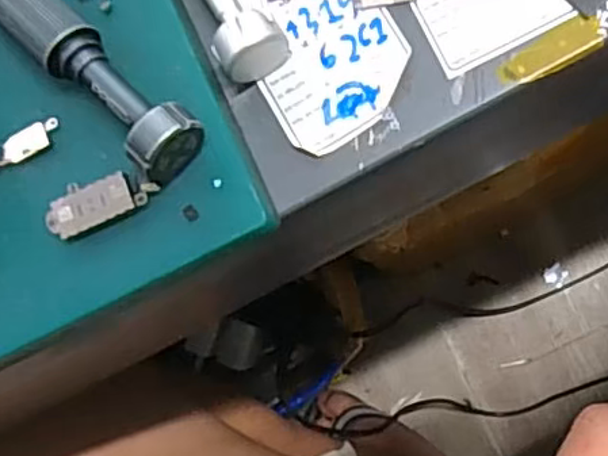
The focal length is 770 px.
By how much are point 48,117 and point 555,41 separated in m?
0.132

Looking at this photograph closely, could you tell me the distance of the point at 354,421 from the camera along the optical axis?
2.702ft

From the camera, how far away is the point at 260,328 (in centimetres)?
69.6

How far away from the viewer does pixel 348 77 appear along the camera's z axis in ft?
0.676

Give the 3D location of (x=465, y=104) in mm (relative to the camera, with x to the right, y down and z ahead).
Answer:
(43, -32, 199)

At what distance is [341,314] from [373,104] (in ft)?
1.661

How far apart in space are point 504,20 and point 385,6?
3.2 centimetres

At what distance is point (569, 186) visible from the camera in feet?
2.829

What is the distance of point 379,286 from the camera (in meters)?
0.892

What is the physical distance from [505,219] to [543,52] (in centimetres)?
72.5

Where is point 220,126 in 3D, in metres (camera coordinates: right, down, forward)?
(-0.020, -0.025, 0.195)

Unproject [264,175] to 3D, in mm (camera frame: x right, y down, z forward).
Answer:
(-10, -14, 209)

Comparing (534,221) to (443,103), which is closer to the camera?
(443,103)

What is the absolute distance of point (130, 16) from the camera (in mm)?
204

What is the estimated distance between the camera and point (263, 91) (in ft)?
0.692

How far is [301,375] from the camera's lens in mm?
698

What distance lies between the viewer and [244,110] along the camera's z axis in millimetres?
212

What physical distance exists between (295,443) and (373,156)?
0.436 metres
